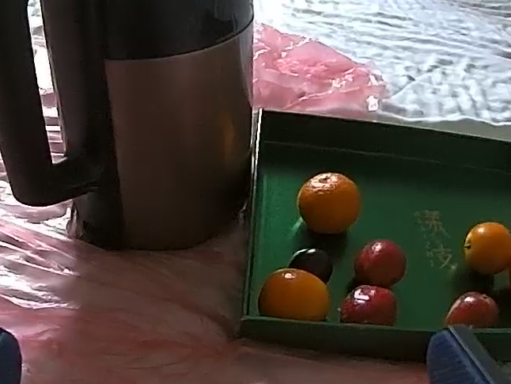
If this photo were turned upside down, which would then appear lower in it: the large orange seen at 327,201 or the dark red fruit seen at 380,262?
Answer:
the large orange
To keep the part of the green tray seen at 425,183 in the shot while discarding one half, left or right, which half goes?
Answer:
left
Printing this photo line by line beginning at the top, would the dark red fruit seen at 380,262 start printing later than the large orange seen at 327,201?
Answer:
yes
